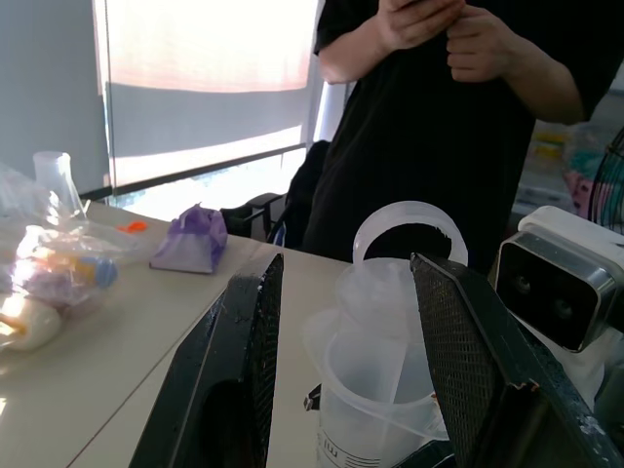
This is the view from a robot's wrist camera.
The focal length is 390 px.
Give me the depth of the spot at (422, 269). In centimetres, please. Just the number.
10.0
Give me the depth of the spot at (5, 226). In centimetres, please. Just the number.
46.2
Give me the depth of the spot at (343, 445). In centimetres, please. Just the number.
15.8
